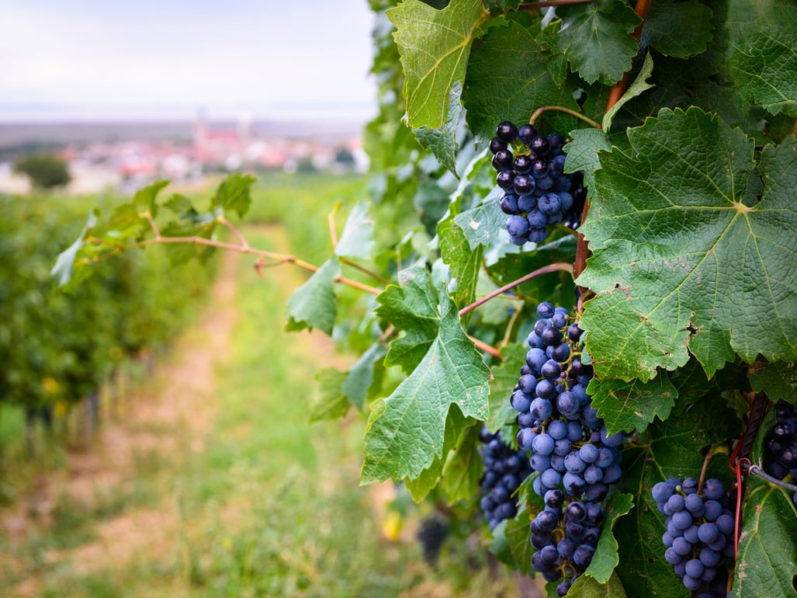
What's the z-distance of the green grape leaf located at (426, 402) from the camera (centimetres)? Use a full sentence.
The distance from the camera to the green grape leaf located at (426, 402) is 75.1 centimetres.
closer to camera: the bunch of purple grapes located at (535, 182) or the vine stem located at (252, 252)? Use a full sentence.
Of the vine stem located at (252, 252) and the bunch of purple grapes located at (535, 182), the one nearer the lens is the bunch of purple grapes.
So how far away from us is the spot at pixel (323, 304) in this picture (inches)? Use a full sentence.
The spot at pixel (323, 304) has a depth from the camera of 38.0 inches.
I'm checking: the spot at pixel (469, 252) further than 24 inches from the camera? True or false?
True.
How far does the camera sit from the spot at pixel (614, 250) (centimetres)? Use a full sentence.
The spot at pixel (614, 250) lies at roughly 70.1 centimetres from the camera.
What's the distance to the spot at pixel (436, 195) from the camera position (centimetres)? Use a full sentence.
The depth of the spot at pixel (436, 195) is 118.6 centimetres.
